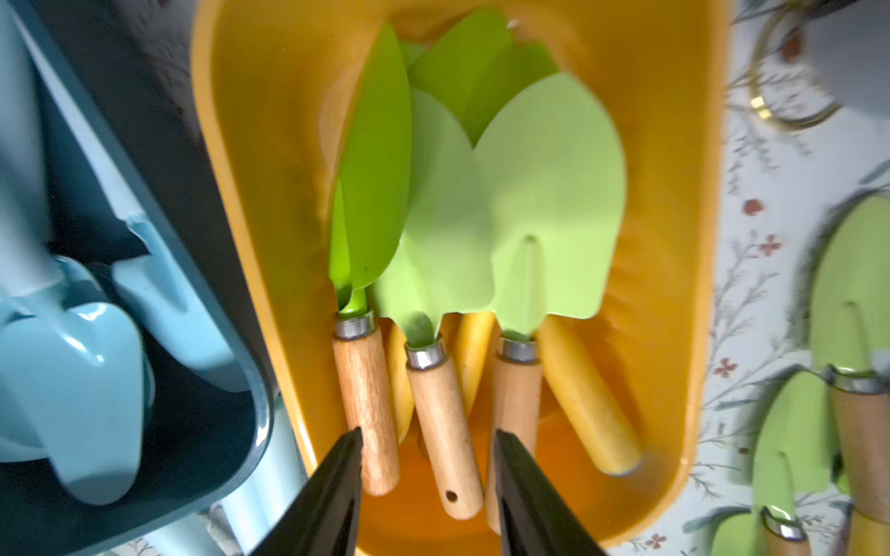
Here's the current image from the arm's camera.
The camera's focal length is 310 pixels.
[request] what side of the yellow handle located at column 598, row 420 is the gripper on, horizontally speaking, in this image?
[reply] left
[request] Is the orange box located at column 641, row 346 offset to the right relative to the end effector?
[reply] yes
[request] Would the fingertips overshoot the orange box located at column 641, row 346 if the gripper advanced 3 cm?
[reply] no
